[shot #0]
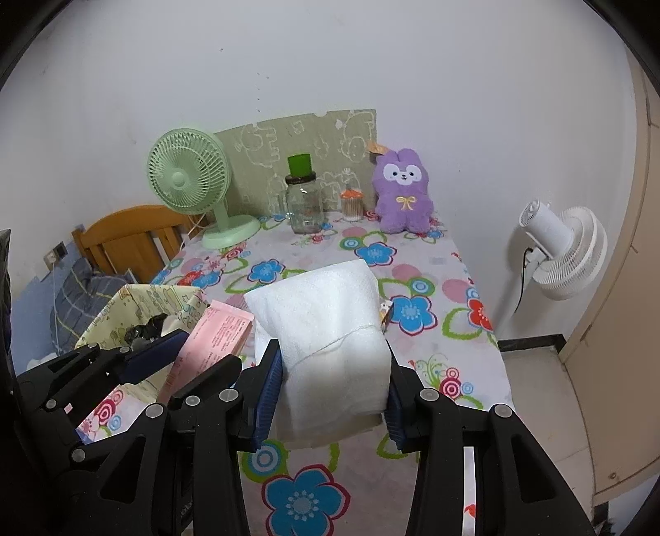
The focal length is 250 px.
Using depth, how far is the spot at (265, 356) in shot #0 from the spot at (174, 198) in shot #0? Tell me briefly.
Roughly 0.552 m.
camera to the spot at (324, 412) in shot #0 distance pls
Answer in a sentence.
Its depth is about 0.089 m.
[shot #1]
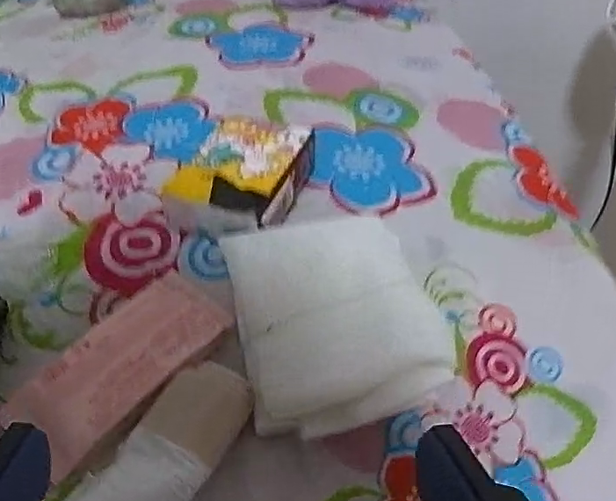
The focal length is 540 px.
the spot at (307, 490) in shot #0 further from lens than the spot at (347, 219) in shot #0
No.
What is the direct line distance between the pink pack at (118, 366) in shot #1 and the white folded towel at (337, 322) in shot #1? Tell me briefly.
Somewhere around 0.080 m.
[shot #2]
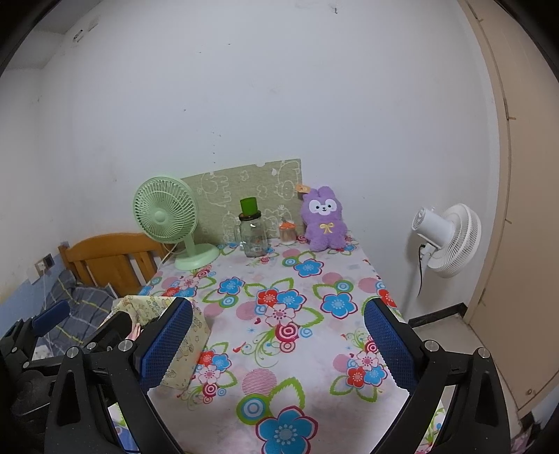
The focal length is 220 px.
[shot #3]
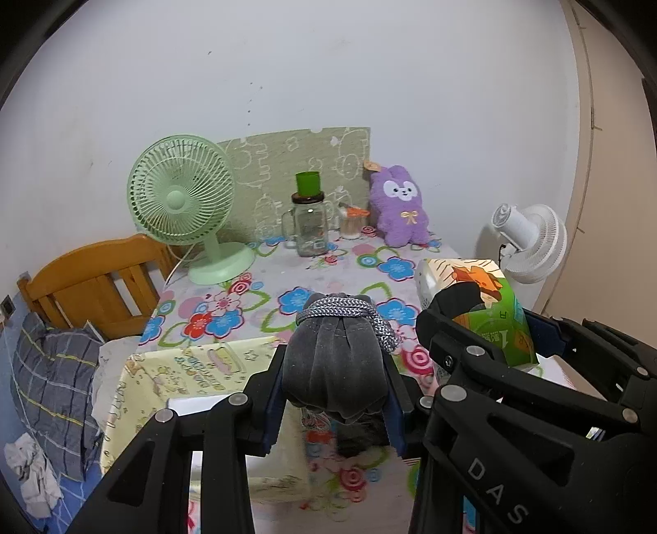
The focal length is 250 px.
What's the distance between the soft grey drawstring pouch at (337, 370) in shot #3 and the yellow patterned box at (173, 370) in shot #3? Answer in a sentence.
It comes to 0.257 m.
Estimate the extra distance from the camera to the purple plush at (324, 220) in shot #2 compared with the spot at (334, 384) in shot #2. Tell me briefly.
Estimated 0.392 m.
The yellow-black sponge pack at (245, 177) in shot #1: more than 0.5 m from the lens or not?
No.
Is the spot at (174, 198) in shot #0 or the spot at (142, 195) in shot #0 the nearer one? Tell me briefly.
Should be the spot at (174, 198) in shot #0.
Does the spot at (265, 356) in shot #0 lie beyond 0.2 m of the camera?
No.
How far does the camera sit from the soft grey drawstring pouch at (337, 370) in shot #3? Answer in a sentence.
I'd say 0.094 m.
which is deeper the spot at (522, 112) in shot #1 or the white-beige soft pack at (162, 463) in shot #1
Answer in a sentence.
I think the spot at (522, 112) in shot #1.
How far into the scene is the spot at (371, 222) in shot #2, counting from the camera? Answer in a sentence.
It's about 0.794 m away.
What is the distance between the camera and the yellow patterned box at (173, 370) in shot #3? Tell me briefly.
Approximately 0.250 m.
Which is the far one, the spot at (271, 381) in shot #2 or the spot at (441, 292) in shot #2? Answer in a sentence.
The spot at (441, 292) in shot #2 is the farther one.
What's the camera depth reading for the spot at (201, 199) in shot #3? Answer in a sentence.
The camera is 0.379 m from the spot at (201, 199) in shot #3.
